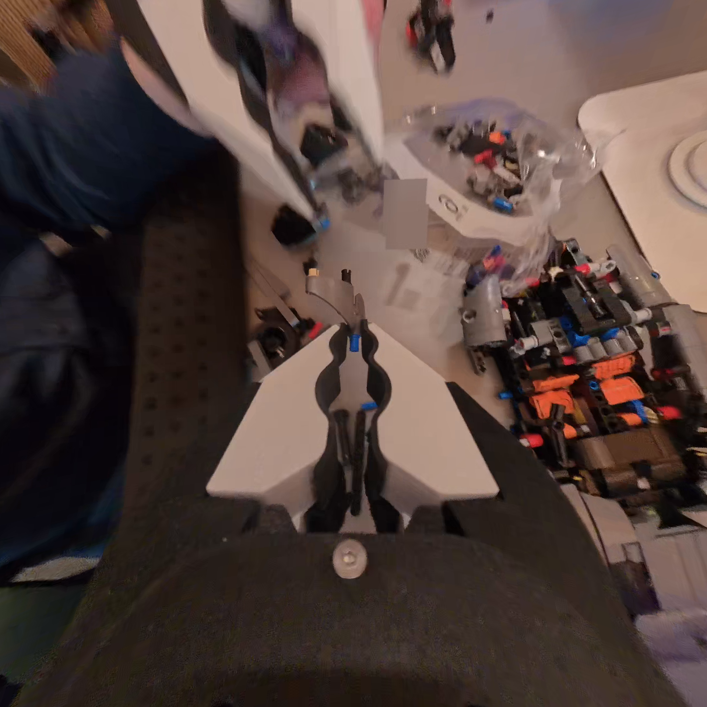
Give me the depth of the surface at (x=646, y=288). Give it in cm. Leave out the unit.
18.1
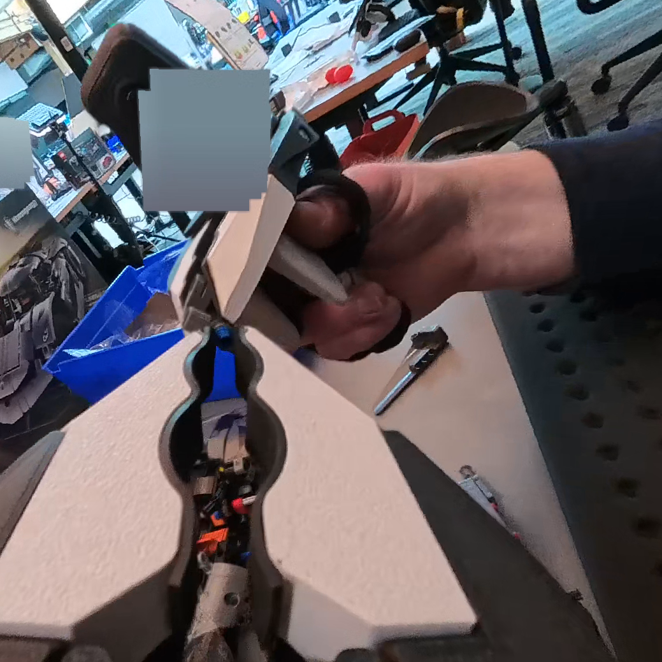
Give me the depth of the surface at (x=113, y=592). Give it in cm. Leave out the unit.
5.9
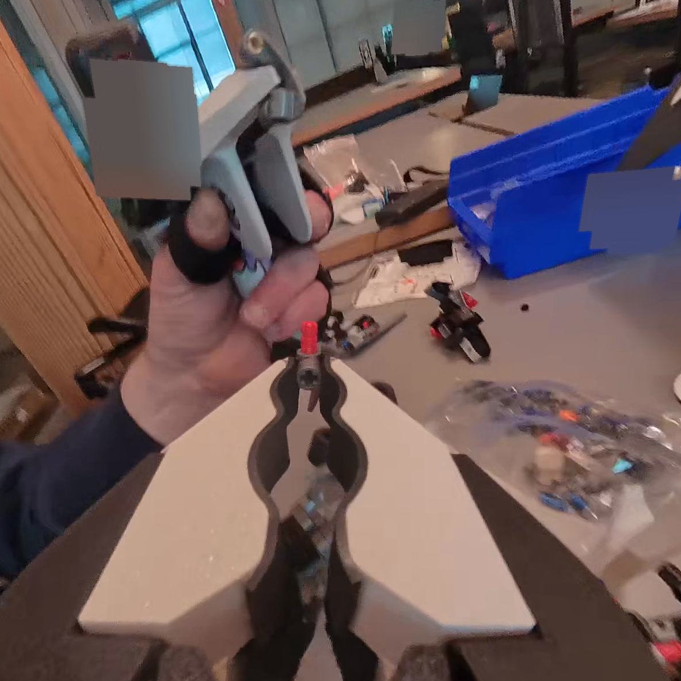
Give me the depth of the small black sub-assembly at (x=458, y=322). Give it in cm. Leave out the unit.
45.3
